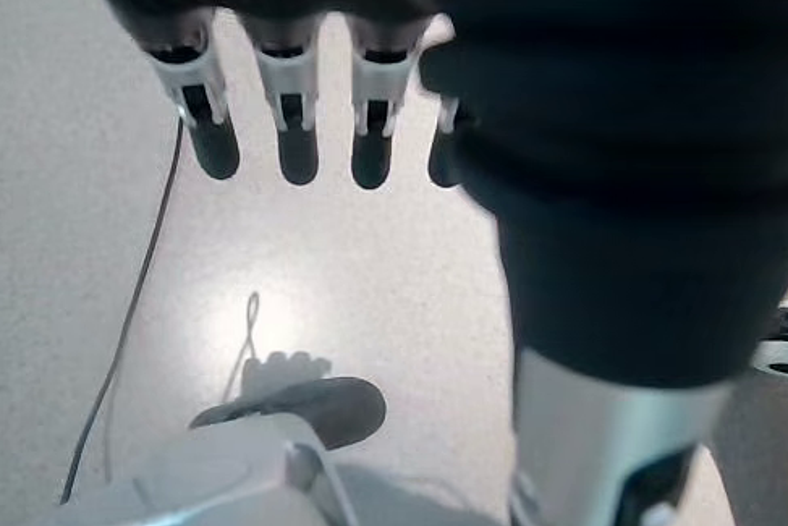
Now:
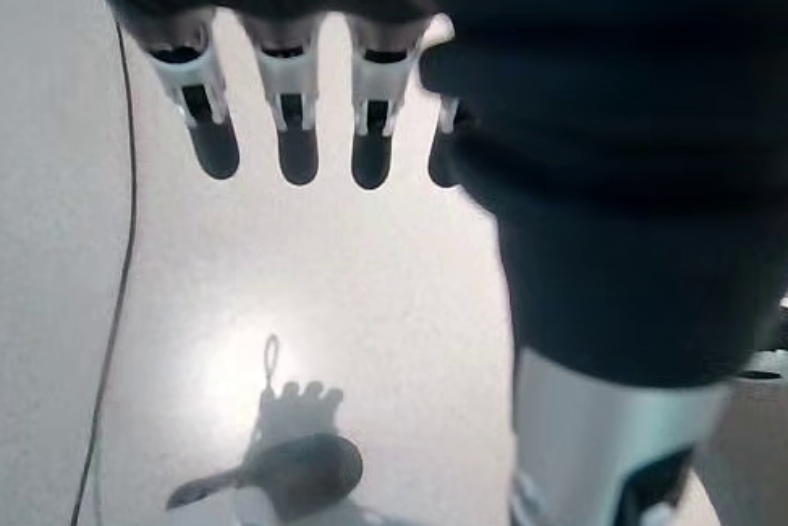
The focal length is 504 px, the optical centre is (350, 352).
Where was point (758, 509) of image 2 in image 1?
[771, 501]
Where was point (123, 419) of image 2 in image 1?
[153, 337]
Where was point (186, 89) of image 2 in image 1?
on the gripper
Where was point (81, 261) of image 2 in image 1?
[123, 174]
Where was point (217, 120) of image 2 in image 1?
on the gripper
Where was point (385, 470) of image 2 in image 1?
[407, 418]
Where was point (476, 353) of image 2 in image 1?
hidden
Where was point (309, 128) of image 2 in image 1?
on the gripper
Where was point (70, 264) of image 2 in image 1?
[111, 176]
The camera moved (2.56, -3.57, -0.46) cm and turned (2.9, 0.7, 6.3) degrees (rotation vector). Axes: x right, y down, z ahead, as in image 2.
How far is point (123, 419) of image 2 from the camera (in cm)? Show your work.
In image 1: (153, 337)
Lens distortion: small
Without the rotation = (153, 337) rotated by (-2.9, -0.7, -6.3) degrees = (147, 385)
Shift in y = 385 - 419 = -34 px
Pixels from centre = 385 - 352 = 33 px
Depth = (focal length * move down - pixels from centre * move ahead) / shift = (504 * (-3.57) - 33 * (-0.46)) / (-34) = (-1799.28 - (-15.18)) / (-34) = -1784.1 / (-34) = 52.5 cm
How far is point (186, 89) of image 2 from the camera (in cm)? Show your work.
In image 1: it moves with the camera, so can't triangulate
Estimated depth: about 13.8 cm
